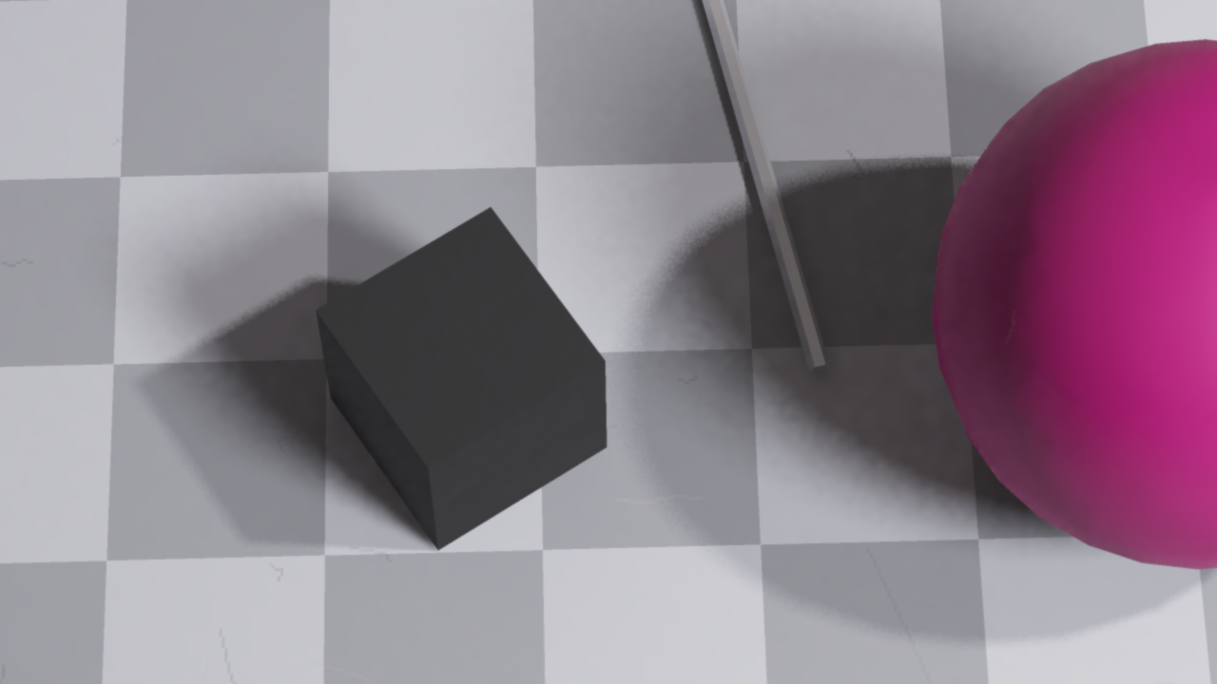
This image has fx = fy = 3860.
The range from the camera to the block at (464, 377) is 54.3 cm.
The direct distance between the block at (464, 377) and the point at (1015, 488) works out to 7.9 cm.
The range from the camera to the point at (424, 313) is 54.7 cm.
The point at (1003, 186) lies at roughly 52.2 cm from the camera.
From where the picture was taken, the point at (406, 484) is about 55.7 cm away.
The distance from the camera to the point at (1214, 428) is 50.6 cm.
